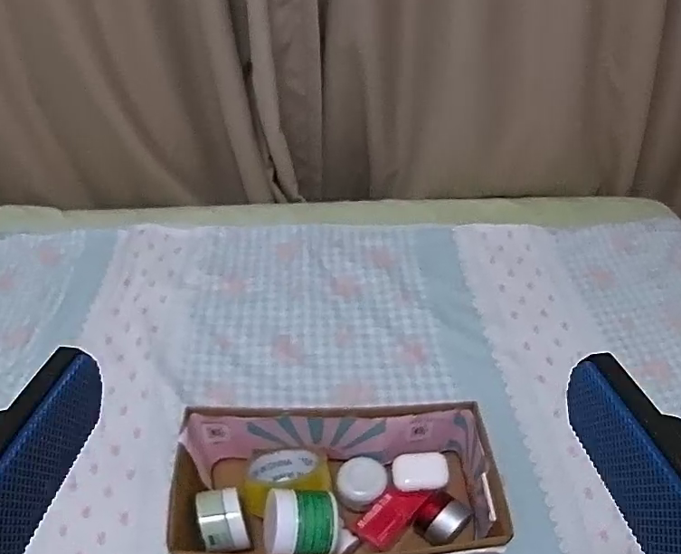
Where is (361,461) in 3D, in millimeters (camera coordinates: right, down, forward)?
(23, 202, 585)

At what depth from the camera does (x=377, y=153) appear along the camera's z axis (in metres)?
1.051

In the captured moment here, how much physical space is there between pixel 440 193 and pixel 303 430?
60.1 cm

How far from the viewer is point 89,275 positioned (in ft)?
2.781

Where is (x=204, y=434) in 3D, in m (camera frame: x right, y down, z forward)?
(-0.148, 0.177, 0.587)

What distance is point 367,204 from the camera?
1022 millimetres

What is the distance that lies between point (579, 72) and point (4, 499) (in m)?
1.022

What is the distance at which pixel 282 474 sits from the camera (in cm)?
55.1

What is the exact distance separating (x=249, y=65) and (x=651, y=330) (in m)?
0.787

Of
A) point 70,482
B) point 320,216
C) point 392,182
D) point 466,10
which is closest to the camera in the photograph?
point 70,482

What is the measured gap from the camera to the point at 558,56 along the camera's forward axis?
2.822 feet

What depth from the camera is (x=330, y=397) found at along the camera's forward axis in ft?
2.294

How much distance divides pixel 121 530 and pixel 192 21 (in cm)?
76.4

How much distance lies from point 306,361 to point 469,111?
1.700 ft

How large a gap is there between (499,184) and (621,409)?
981 mm

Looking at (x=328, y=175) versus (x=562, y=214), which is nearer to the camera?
(x=562, y=214)

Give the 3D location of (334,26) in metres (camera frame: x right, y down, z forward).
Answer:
(-0.010, -0.430, 0.891)

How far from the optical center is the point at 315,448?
0.608m

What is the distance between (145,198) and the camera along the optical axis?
1.028 metres

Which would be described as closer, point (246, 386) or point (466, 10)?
point (246, 386)

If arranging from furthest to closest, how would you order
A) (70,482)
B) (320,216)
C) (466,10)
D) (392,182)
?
(392,182)
(320,216)
(466,10)
(70,482)

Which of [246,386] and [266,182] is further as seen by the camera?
[266,182]

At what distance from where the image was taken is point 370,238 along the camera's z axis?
928mm
